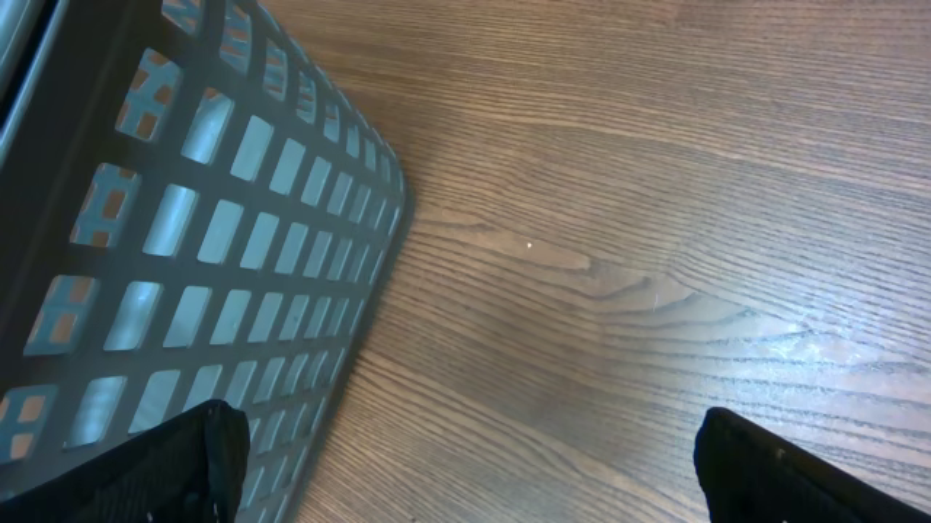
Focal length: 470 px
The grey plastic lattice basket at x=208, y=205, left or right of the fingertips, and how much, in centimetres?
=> 10 centimetres to the left
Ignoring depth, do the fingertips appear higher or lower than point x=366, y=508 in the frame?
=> higher
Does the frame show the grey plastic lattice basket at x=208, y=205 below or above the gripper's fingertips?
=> above
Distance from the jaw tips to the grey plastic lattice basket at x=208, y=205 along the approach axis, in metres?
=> 0.10 metres
